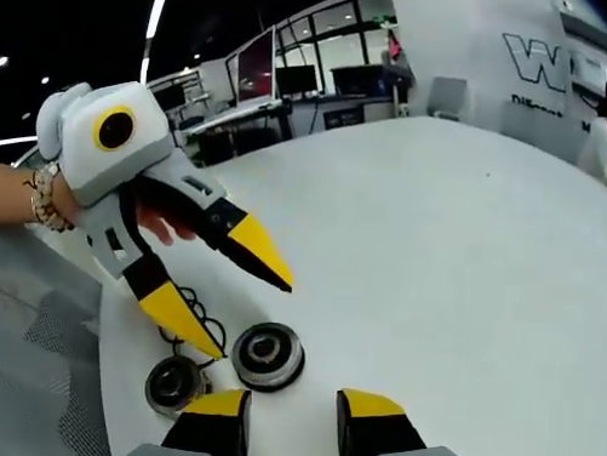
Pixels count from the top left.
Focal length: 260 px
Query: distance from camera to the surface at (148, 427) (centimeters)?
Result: 10.1 centimeters.
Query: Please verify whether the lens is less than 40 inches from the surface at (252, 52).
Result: Yes.
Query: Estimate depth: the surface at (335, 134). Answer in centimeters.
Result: 68.3 centimeters.
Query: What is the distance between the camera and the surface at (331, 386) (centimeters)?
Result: 12.3 centimeters.
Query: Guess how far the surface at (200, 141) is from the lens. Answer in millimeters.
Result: 3596 millimeters.
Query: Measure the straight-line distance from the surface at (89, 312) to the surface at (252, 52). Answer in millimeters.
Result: 817 millimeters.
